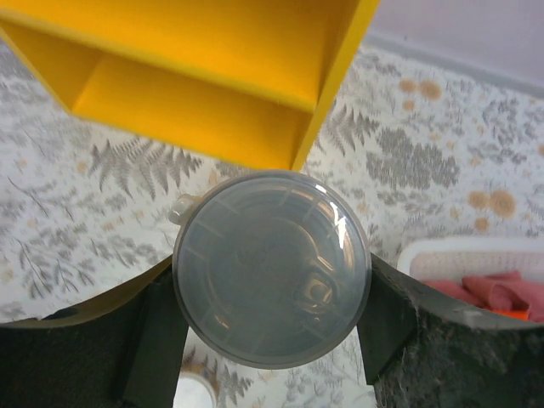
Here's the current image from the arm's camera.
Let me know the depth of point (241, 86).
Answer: 31.1 centimeters from the camera.
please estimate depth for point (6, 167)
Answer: Roughly 44.5 centimeters from the viewpoint.
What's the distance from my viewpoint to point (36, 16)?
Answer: Roughly 30.0 centimeters.
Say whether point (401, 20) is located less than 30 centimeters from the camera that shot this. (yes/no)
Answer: No
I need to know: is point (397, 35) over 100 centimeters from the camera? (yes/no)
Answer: No
